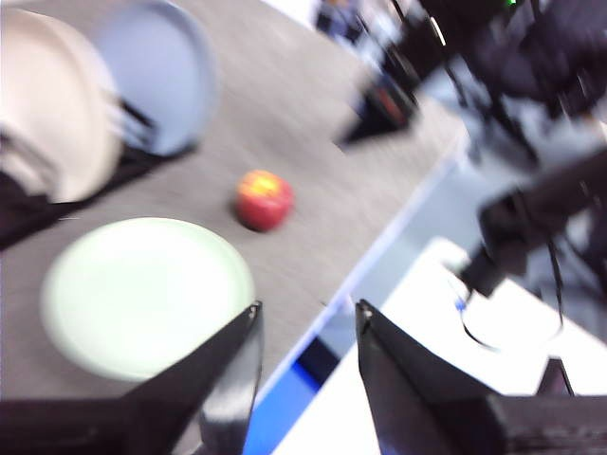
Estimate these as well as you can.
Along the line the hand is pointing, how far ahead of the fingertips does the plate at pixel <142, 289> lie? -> Around 311 mm forward.
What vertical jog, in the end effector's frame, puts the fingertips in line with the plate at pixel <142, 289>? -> It's 161 mm down.
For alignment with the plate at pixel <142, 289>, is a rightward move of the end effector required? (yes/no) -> No.
